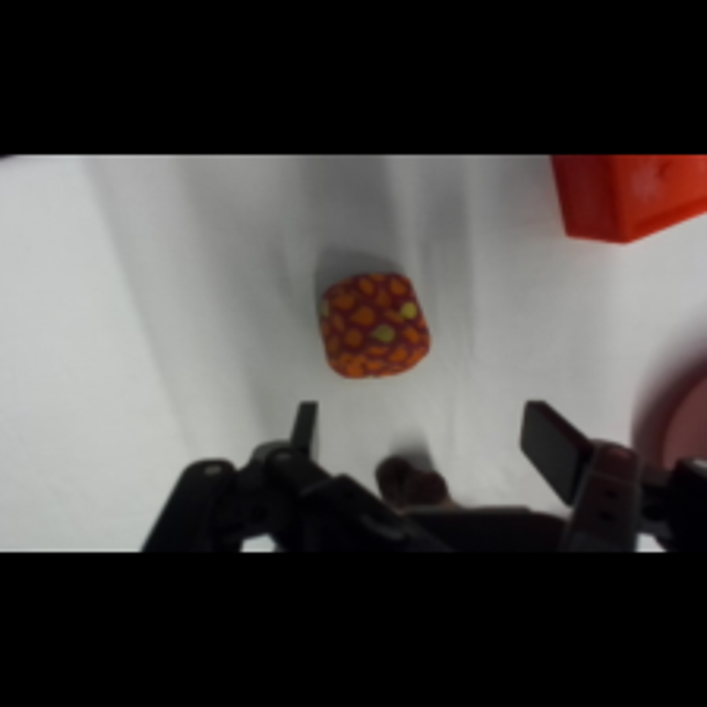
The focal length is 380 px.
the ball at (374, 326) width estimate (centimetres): 5.9
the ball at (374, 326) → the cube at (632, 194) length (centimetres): 14.4
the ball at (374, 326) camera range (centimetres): 21.2
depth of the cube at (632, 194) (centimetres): 18.9
